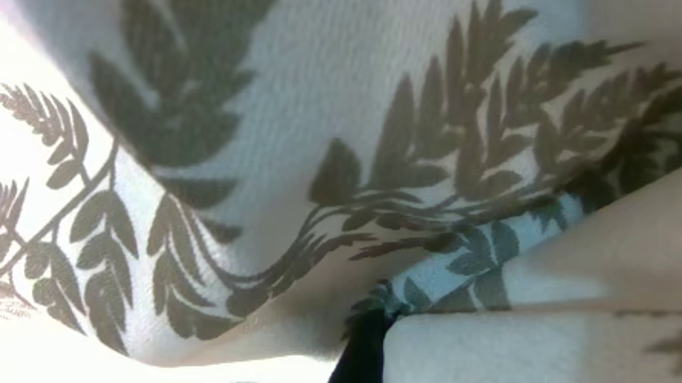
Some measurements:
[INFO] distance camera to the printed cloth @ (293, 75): 6 cm
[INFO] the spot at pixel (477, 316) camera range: 7 cm
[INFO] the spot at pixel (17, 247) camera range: 11 cm
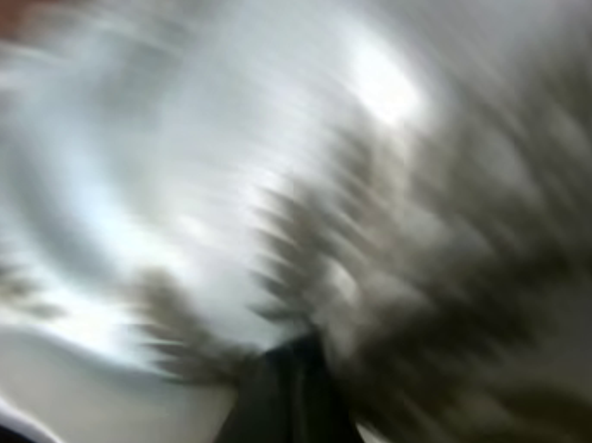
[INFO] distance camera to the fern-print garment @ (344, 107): 14 cm
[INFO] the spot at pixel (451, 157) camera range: 14 cm
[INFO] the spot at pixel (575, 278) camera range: 13 cm
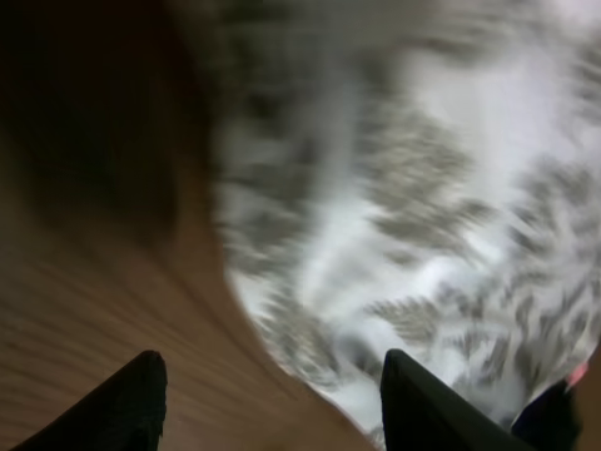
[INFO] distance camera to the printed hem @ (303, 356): 15 cm
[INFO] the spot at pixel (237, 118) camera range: 10 cm
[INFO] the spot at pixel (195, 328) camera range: 15 cm
